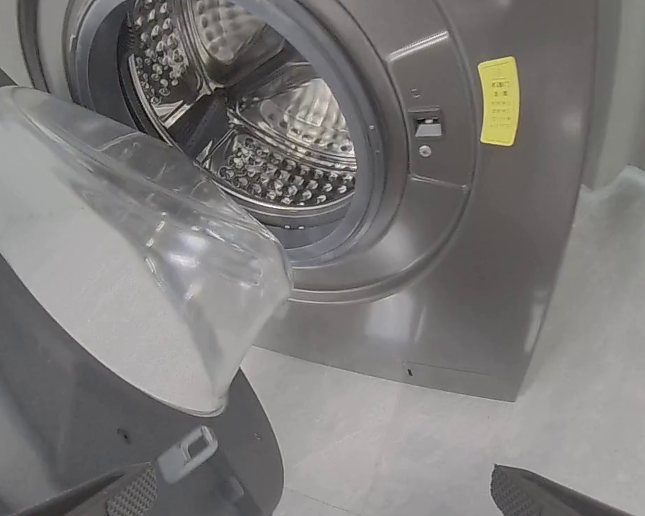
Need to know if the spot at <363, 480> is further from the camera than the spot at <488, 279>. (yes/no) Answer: yes
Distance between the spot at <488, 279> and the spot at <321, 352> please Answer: The distance of the spot at <488, 279> from the spot at <321, 352> is about 35.5 centimeters.
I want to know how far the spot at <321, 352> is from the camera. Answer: Looking through the camera, the spot at <321, 352> is about 59.6 centimeters away.
